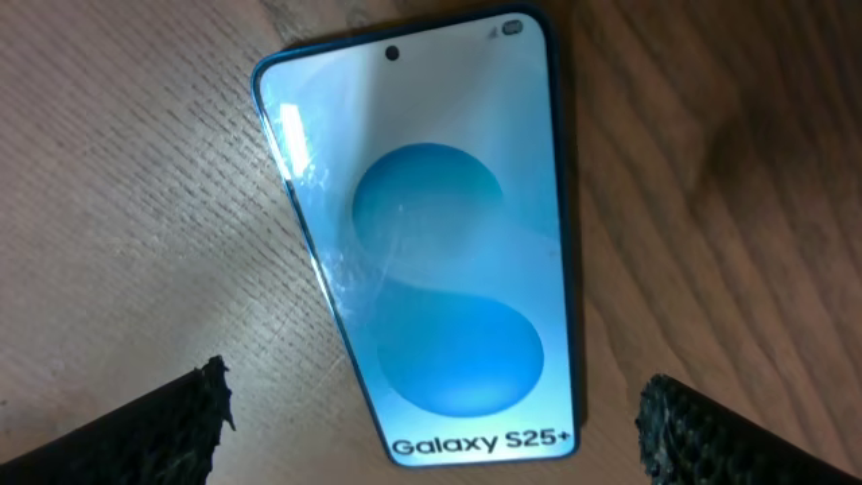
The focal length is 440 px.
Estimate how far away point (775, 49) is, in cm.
10.9
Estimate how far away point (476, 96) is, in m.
0.11
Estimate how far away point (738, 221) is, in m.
0.13
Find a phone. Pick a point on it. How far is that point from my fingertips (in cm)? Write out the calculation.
Where the fingertips would meet: pixel (430, 397), depth ≈ 9.5 cm
Phone: pixel (408, 112), depth ≈ 11.3 cm
Forward = object depth − fingertip depth = 11.3 − 9.5 = 1.8 cm
Right of the fingertips ≈ -0.6 cm
Down from the fingertips ≈ -6.7 cm
Distance = √(forward² + right² + down²) = √(1.8² + (-0.6)² + (-6.7)²) = 7.0 cm
